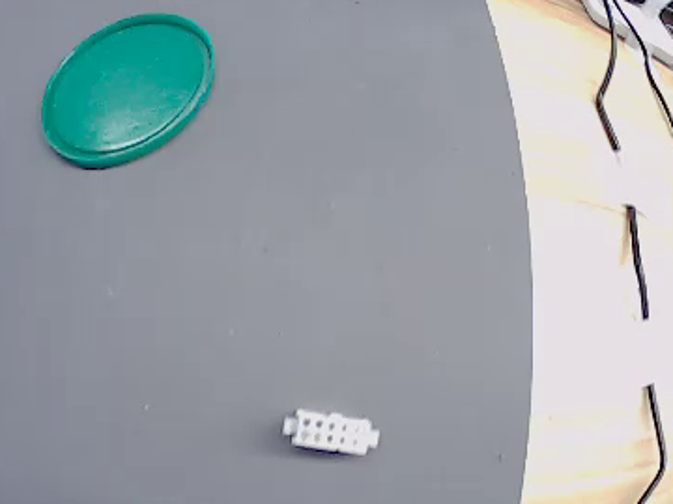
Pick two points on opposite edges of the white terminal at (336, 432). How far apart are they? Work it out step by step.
True size ≈ 3.1 cm
Edge pixels: (282, 426), (378, 438)
Apparent size = sqrt((378 - 282)^2 + (438 - 426)^2) = 97 px
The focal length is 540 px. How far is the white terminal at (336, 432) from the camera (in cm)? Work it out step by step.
Depth = focal length * true size / apparent size = 540 * 3.1 / 97 = 17.3 cm
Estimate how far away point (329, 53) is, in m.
0.214
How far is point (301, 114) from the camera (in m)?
0.206
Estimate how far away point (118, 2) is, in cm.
22.0
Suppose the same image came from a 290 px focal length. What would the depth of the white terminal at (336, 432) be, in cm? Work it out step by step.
Depth = focal length * true size / apparent size = 290 * 3.1 / 97 = 9.3 cm
